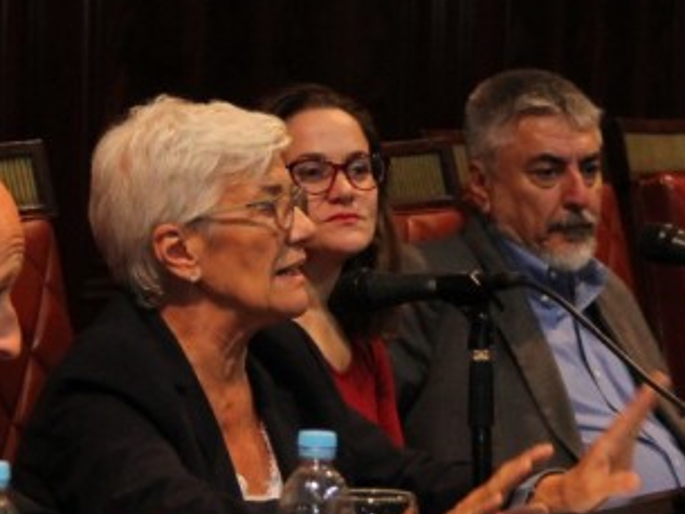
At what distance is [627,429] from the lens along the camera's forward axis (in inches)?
120

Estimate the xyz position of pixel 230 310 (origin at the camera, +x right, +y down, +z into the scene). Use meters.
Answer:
(-0.13, 0.06, 3.42)

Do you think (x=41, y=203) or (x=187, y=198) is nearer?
(x=187, y=198)

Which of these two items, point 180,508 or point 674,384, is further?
point 674,384

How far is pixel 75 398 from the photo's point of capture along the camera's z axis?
10.8ft

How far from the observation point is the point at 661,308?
5.30m

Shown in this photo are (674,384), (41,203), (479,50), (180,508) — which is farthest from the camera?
(479,50)

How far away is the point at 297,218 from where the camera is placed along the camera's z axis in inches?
137

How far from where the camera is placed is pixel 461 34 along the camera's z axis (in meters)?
7.21

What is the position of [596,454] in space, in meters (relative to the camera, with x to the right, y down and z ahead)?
(0.27, 0.21, 3.08)

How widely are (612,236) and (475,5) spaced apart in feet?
6.93

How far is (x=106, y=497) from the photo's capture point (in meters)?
3.19

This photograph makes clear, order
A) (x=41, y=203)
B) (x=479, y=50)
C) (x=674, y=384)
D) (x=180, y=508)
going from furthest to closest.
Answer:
1. (x=479, y=50)
2. (x=674, y=384)
3. (x=41, y=203)
4. (x=180, y=508)

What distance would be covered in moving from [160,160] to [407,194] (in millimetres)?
1297

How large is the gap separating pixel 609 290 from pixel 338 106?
2.18 feet

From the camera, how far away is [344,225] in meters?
4.00

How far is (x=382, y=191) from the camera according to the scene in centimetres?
414

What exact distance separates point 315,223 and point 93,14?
2.33 m

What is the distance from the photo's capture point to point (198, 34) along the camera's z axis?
649cm

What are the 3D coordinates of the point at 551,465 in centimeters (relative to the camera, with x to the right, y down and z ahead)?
(30, 30, 422)

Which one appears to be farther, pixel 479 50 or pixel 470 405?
pixel 479 50

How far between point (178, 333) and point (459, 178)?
1.55 metres

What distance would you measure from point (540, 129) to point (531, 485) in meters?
0.99
